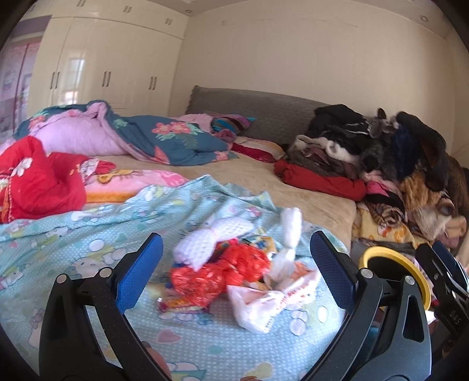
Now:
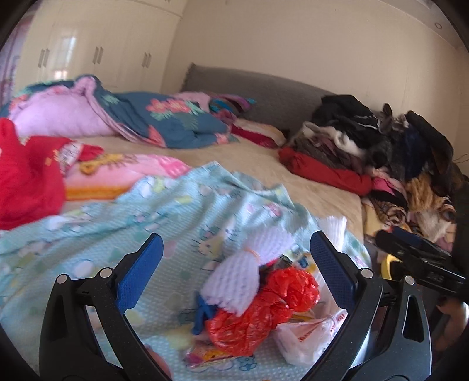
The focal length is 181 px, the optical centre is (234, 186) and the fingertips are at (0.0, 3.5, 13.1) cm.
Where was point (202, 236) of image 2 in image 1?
[188, 228]
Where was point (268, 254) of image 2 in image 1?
[226, 233]
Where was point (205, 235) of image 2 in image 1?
[190, 228]
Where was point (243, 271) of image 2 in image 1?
[204, 242]
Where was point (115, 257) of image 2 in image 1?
[122, 239]
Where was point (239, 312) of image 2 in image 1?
[196, 268]
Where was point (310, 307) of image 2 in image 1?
[258, 276]
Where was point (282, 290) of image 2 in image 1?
[232, 258]
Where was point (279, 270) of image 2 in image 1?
[232, 244]
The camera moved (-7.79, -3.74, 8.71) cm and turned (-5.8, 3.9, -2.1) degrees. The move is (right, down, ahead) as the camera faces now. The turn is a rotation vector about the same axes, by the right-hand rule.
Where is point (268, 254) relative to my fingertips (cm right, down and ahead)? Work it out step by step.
Same point in image 1: (226, 233)
Lens distortion: too large to triangulate
Depth by eye ≈ 20.7 cm
Right of the camera ≈ 4.3 cm
Down from the camera ≈ 8.3 cm
Offset = (right, down, depth) - fingertips = (4.3, 8.3, 20.7) - (0.0, 3.5, 13.1) = (4.3, 4.8, 7.6) cm
Between the fingers? no
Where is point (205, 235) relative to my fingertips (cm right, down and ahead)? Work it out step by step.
Same point in image 1: (190, 228)
Lens distortion: small
Corrected for the turn = (190, 228) rotated by (5.8, -3.9, 2.1) degrees = (176, 208)
Parallax in x = 176 - 205 = -29 px
Pixels from centre = 176 - 234 = -58 px
Depth = (focal length * move right - pixels from centre * move ahead) / parallax = (181 * (-7.79) - (-58) * 8.71) / (-29) = (-1409.99 - (-505.18)) / (-29) = -904.81 / (-29) = 31.2 cm
Right of the camera ≈ -5.2 cm
Down from the camera ≈ 8.8 cm
Offset = (right, down, depth) - fingertips = (-5.2, 8.8, 31.2) - (0.0, 3.5, 13.1) = (-5.2, 5.3, 18.1) cm
Between the fingers? no
